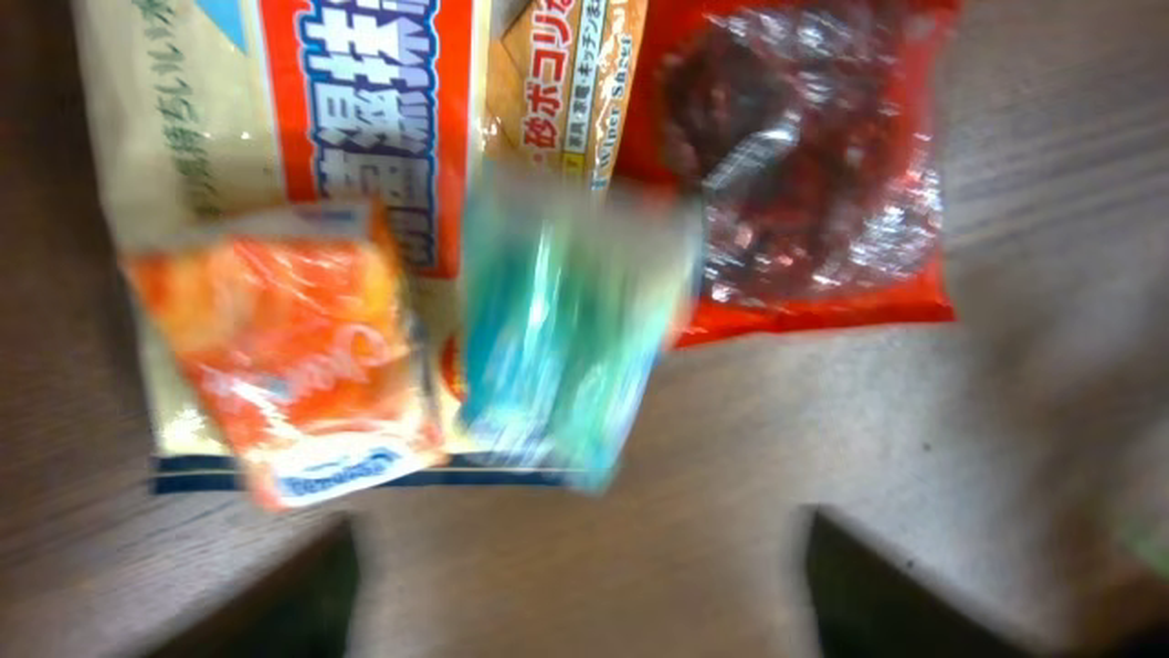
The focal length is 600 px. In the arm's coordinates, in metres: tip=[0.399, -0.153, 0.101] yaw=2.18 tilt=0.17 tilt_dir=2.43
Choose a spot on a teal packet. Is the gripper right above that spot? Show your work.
Teal packet: at (578, 262)
Going straight down, the gripper lands at: (547, 385)
Gap right in the image ≈ 0.008 m
Gap up in the image ≈ 0.027 m
Image right, in the arm's axes = (cos(yaw), sin(yaw)) = (cos(2.18), sin(2.18)) = (-0.572, 0.820)
Image up, in the arm's axes = (-sin(yaw), cos(yaw)) = (-0.820, -0.572)
Move = gap right · image right + gap up · image up = 0.008 · (-0.572, 0.820) + 0.027 · (-0.820, -0.572) = (-0.027, -0.009) m
New position = tip + move = (0.399, -0.153) + (-0.027, -0.009) = (0.372, -0.162) m
Length of the move = √((-0.027)² + (-0.009)²) = 0.028 m
Lined up (within 0.02 m)? 0.028 ≥ 0.02, so no
